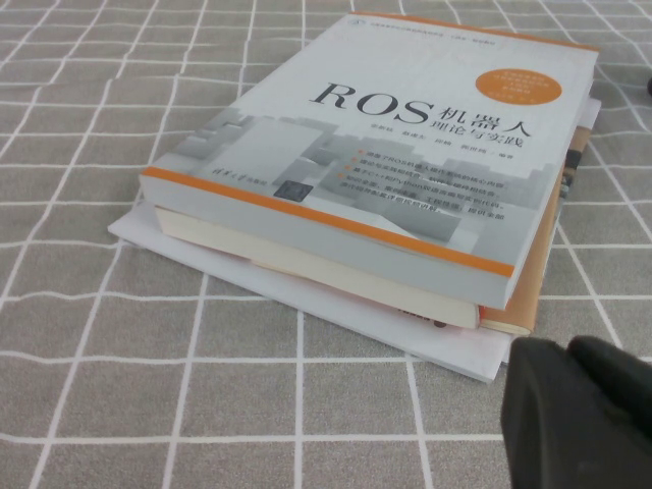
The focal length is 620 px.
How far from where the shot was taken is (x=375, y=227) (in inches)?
10.23

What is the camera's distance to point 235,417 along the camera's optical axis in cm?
24.8

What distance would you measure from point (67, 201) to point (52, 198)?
0.035ft

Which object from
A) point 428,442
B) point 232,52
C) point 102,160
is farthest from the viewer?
point 232,52

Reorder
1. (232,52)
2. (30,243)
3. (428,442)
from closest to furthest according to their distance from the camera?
(428,442) → (30,243) → (232,52)

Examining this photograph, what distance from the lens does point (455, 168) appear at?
0.974 feet

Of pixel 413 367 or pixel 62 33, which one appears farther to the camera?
pixel 62 33

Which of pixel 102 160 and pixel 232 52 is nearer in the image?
pixel 102 160

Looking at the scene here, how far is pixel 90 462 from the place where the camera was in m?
0.237

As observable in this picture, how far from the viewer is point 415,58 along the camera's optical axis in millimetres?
402

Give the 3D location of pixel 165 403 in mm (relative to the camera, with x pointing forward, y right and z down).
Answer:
(255, -67, 63)

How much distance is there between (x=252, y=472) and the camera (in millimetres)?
230

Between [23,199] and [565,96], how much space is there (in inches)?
12.63

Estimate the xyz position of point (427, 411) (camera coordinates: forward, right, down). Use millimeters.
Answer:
(246, 39, 64)

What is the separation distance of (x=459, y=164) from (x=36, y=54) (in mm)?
413

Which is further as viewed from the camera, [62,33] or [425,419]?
[62,33]

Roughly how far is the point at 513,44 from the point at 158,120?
247mm

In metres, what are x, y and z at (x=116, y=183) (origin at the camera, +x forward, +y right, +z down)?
(0.381, -0.129, -0.041)

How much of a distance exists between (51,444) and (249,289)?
4.20 inches

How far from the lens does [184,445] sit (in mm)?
239

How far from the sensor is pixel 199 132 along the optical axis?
0.336 m

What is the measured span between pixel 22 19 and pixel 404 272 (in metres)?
0.527

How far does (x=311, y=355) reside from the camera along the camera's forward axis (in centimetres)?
27.1
